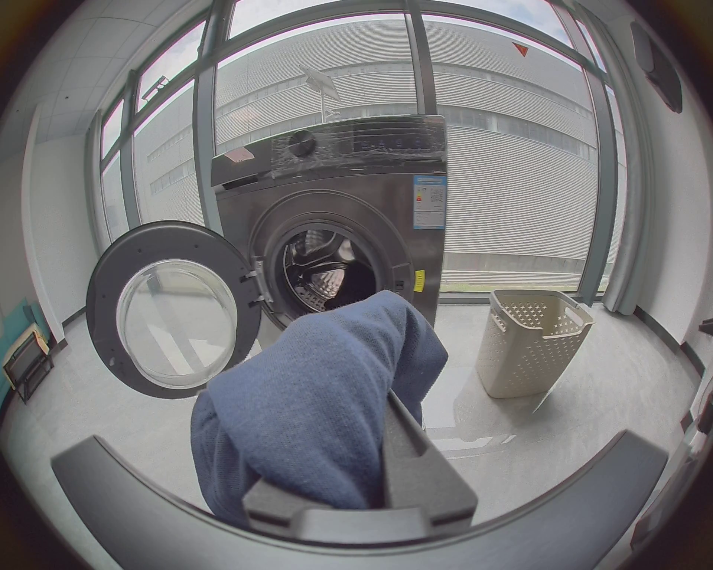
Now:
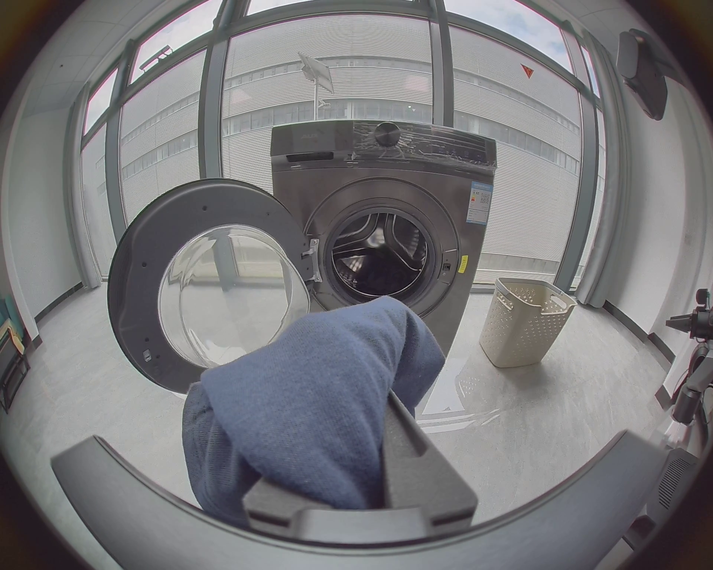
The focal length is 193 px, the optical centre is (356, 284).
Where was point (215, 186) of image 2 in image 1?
[147, 231]
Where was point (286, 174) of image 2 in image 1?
[226, 201]
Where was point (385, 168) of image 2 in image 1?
[307, 181]
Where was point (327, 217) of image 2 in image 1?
[266, 239]
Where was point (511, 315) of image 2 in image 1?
[505, 339]
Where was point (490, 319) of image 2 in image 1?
[485, 340]
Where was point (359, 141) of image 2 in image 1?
[277, 158]
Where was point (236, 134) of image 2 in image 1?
hidden
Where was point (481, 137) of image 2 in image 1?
[421, 118]
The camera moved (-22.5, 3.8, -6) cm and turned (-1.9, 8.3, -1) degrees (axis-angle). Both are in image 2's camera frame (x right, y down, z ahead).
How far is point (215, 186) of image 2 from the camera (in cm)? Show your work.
Match in image 1: (147, 231)
Lens distortion: too large to triangulate
Depth by eye ≈ 25.3 cm
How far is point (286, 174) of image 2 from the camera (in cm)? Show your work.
Match in image 1: (226, 201)
Lens distortion: too large to triangulate
Depth by eye ≈ 43.4 cm
